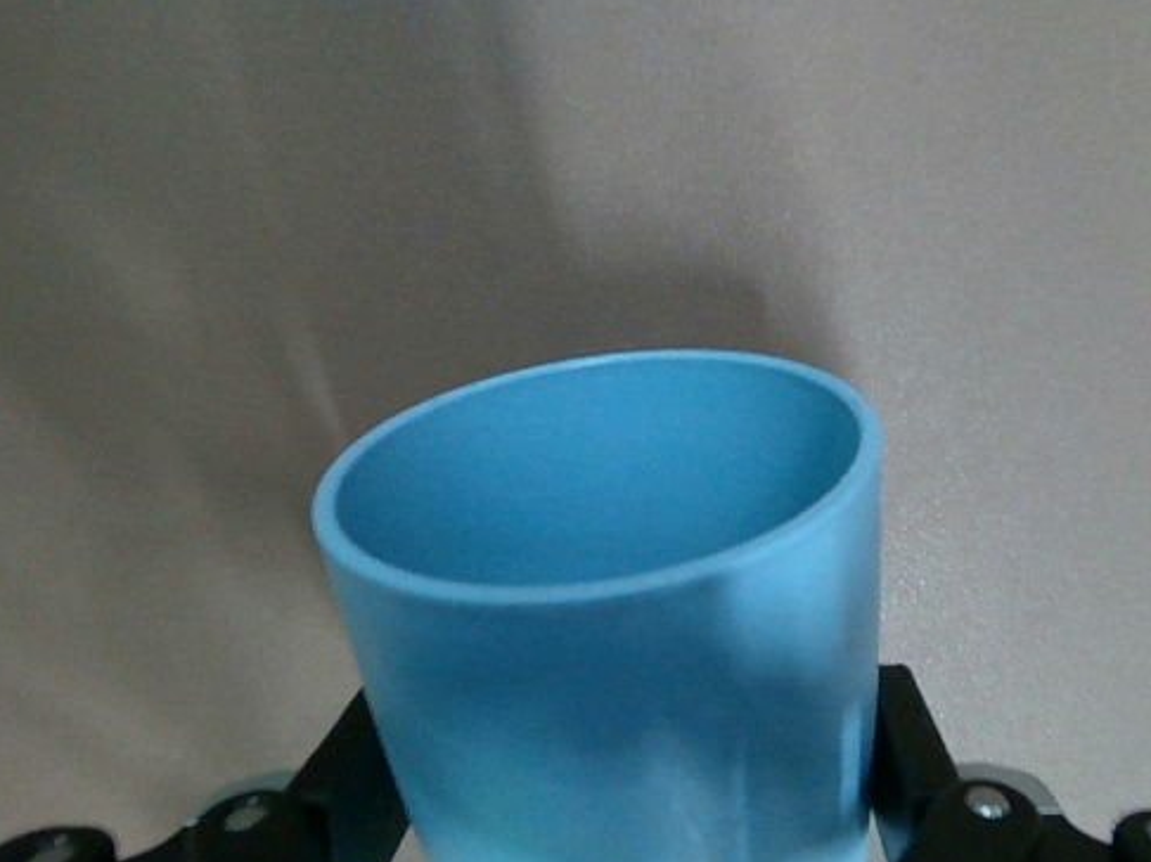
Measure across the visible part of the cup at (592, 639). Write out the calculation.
Actual size ≈ 6.5 cm
Edge pixels: (351, 639), (875, 639)
Size in the image = 875 - 351 = 524 px
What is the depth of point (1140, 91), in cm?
16.6
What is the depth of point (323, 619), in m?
0.173
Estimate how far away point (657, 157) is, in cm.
16.2
